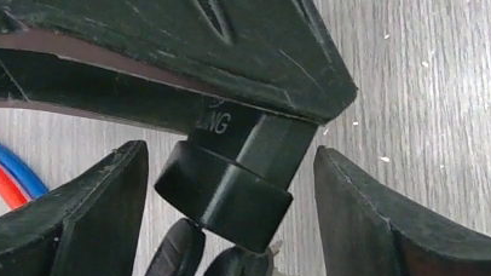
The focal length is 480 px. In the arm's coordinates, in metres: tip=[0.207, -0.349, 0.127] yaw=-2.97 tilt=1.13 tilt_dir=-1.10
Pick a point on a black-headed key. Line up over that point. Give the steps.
Black-headed key: pixel (175, 263)
Going straight down, the gripper lands at: (228, 152)
Offset right in the picture ≈ 0.000 m
Offset up in the picture ≈ -0.029 m
Picture right, in the arm's axes = (cos(yaw), sin(yaw)) = (cos(-2.97), sin(-2.97)) = (-0.985, -0.171)
Picture up, in the arm's axes = (-sin(yaw), cos(yaw)) = (0.171, -0.985)
Move = offset right * picture right + offset up * picture up = 0.000 * (-0.985, -0.171) + (-0.029) * (0.171, -0.985) = (-0.005, 0.029) m
Target = tip + move = (0.207, -0.349) + (-0.005, 0.029) = (0.202, -0.320) m
Distance to move = sqrt((-0.005)^2 + 0.029^2) = 0.029 m
Lined up to begin with (within 0.02 m)? 0.029 >= 0.02, so no
